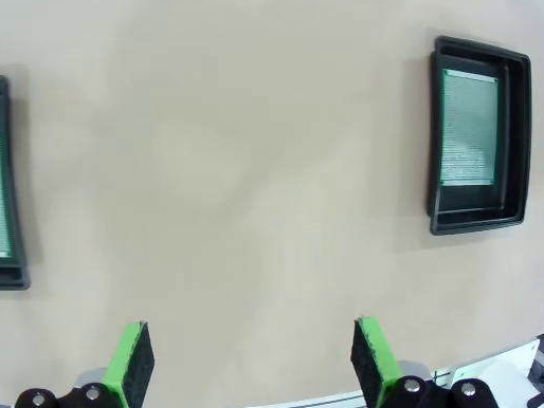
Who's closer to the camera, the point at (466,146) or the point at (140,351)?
The point at (140,351).
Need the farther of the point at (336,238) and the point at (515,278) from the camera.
The point at (515,278).
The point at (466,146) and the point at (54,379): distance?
51.7 centimetres.
